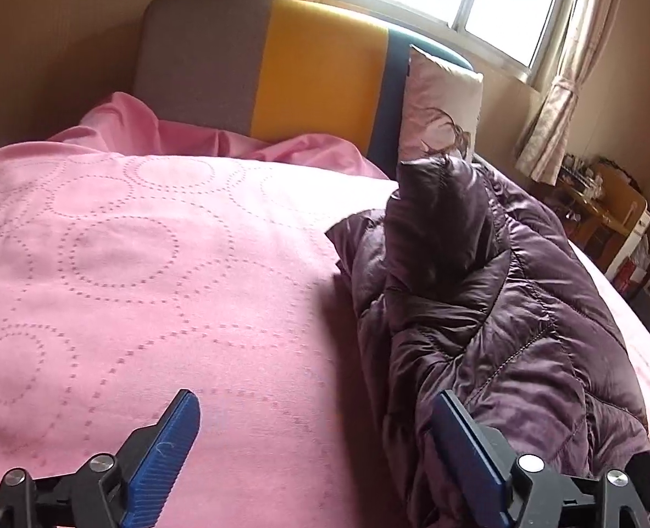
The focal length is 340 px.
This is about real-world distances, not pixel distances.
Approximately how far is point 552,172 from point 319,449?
71.95 inches

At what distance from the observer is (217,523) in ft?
0.366

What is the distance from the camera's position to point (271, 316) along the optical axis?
23.4cm

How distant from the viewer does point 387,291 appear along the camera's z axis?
199mm

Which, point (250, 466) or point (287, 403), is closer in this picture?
point (250, 466)

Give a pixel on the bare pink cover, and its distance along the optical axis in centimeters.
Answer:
(96, 297), 20.1 centimeters

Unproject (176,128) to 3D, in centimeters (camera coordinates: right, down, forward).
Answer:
(-40.9, -39.0, 83.8)

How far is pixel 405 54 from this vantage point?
0.940m

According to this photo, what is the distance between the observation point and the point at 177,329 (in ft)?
0.657

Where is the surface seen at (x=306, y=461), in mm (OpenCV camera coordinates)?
(-9, 99, 151)

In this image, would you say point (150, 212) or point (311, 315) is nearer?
point (311, 315)

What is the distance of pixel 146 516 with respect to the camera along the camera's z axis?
0.055 metres

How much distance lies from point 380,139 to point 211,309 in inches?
38.12

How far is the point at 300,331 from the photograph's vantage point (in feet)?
0.754

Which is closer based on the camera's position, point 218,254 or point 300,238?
point 218,254

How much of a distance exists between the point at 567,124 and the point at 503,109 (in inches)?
14.09

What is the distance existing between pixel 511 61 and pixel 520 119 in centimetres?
31.9

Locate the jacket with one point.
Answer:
(492, 313)

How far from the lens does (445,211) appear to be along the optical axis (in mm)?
192
